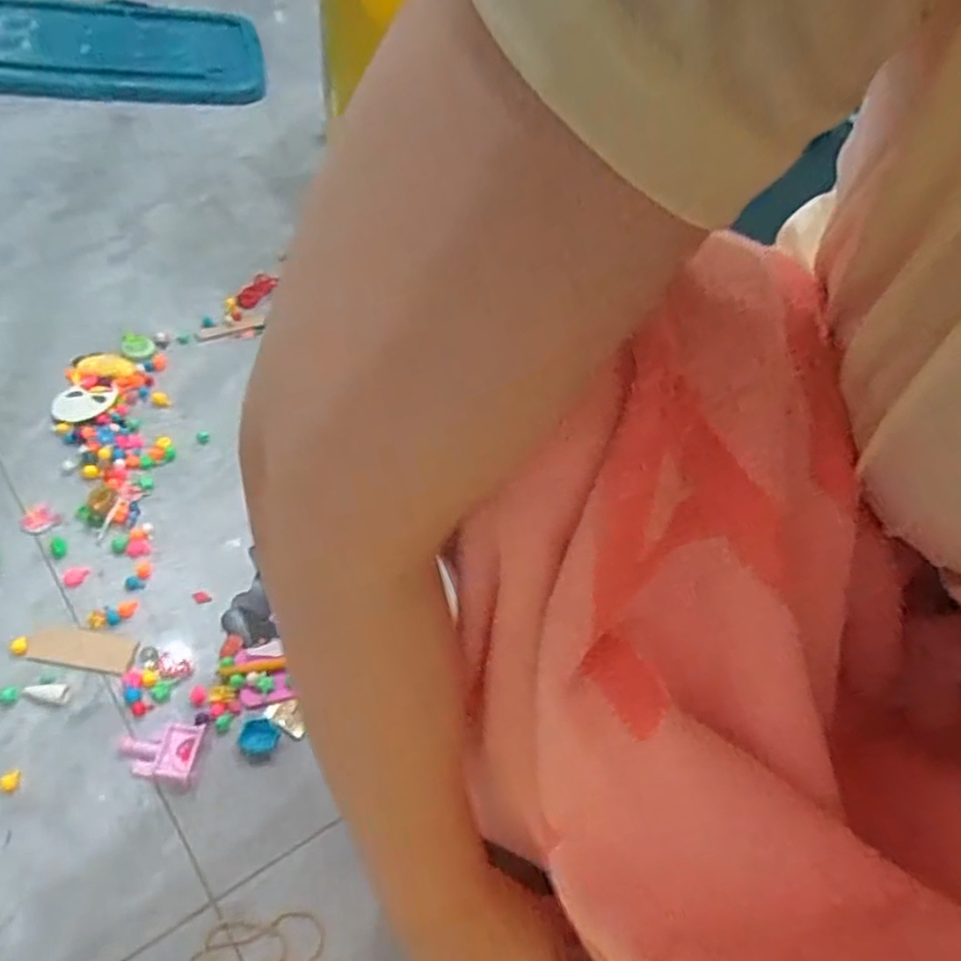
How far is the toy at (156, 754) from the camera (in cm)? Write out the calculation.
Opposite edges: (118, 750), (201, 750)
Physical span: about 5.8 cm
Span in the image = 201 - 118 = 83 px
Focal length: about 690 px
Depth = focal length * physical span / span in the image = 690 * 5.8 / 83 = 48.2 cm
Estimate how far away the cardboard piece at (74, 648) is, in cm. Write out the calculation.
Opposite edges: (25, 641), (134, 657)
Physical span: about 8.5 cm
Span in the image = sqrt((134 - 25)^2 + (657 - 641)^2) = 110 px
Depth = focal length * physical span / span in the image = 690 * 8.5 / 110 = 53.3 cm
